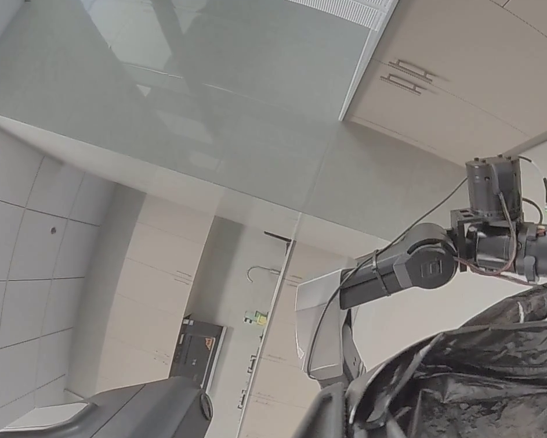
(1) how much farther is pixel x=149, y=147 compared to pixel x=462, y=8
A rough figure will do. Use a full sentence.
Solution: Along the optical axis, pixel x=149, y=147 is offset behind pixel x=462, y=8 by 0.7 meters.
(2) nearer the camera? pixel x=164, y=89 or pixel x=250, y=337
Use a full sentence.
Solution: Depth-wise, of pixel x=164, y=89 and pixel x=250, y=337, the nearer is pixel x=164, y=89.
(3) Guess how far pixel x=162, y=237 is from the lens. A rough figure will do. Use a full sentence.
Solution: The estimated depth of pixel x=162, y=237 from the camera is 2.9 meters.
